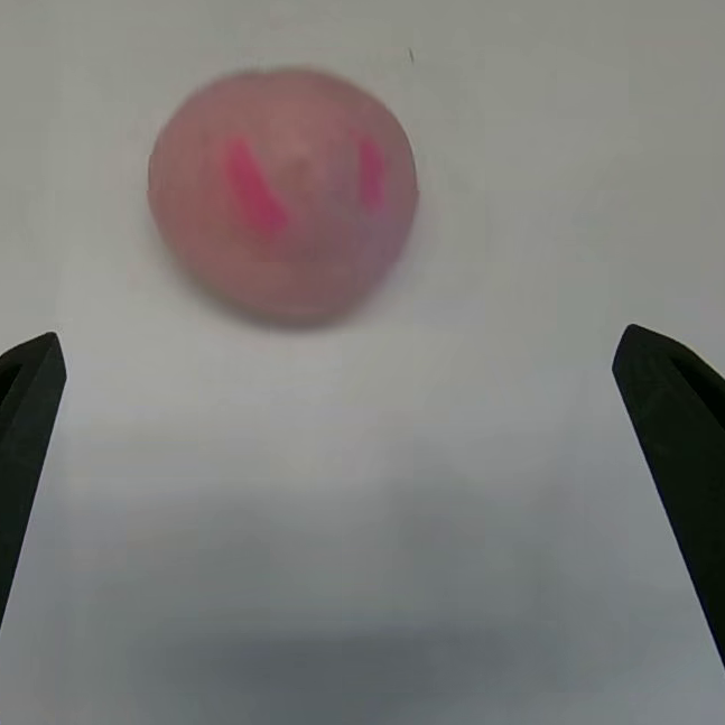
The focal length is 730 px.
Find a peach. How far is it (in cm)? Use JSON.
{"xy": [282, 194], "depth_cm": 15.7}
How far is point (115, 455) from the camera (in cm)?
19.2
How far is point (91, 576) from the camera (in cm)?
18.7
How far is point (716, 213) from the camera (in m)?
0.216
